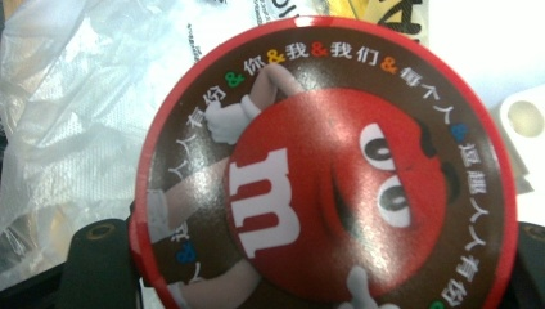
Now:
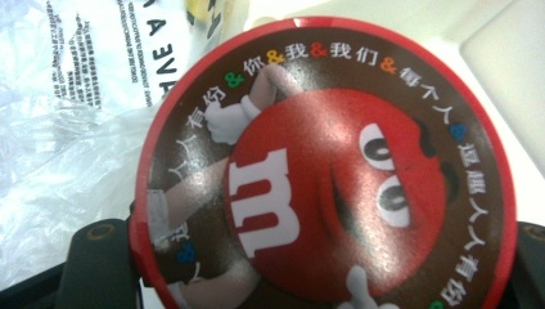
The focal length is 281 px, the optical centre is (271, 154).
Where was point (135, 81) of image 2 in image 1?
hidden
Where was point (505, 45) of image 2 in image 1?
out of view
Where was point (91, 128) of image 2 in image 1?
hidden
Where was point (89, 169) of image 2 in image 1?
hidden
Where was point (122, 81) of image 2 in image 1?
hidden
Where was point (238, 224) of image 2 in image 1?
moved
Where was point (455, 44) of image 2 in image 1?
out of view
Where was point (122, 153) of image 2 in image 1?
hidden
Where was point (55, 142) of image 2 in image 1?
hidden
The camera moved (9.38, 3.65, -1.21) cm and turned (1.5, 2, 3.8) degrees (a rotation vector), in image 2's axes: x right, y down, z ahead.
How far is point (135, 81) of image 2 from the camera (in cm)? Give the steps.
In image 1: hidden, so can't triangulate
Depth ≈ 19.4 cm
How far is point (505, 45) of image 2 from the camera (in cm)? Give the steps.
In image 1: out of view, so can't triangulate
Depth ≈ 19.5 cm
